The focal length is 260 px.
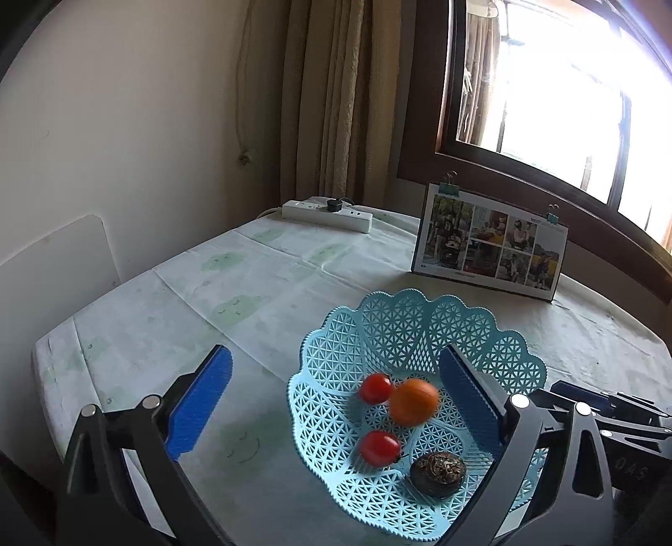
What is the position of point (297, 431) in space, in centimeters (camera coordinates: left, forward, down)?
(2.0, 12.5, 8.7)

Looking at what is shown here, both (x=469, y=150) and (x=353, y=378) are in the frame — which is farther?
(x=469, y=150)

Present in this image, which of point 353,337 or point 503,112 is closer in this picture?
point 353,337

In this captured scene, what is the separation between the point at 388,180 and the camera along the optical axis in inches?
33.10

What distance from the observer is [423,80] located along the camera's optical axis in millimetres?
616

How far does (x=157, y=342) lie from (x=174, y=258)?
18.2cm

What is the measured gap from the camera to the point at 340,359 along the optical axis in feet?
0.684

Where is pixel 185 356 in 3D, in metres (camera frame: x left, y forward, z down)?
(0.145, 0.215, 0.079)

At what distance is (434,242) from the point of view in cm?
37.4

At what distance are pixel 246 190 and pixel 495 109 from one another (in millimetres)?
990

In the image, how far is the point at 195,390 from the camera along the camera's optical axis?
0.075m

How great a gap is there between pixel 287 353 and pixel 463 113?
0.964 metres

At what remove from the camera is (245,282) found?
1.074 ft

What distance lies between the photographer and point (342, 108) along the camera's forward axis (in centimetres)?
62.9

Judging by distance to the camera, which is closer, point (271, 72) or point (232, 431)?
point (232, 431)

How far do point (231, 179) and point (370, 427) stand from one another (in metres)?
0.766

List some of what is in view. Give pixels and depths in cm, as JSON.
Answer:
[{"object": "dark rough fruit", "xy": [438, 473], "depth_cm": 12.0}, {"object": "cherry tomato", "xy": [379, 449], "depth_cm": 14.3}, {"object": "basket", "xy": [474, 319], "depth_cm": 23.0}]

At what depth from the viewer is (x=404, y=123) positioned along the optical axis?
723 millimetres
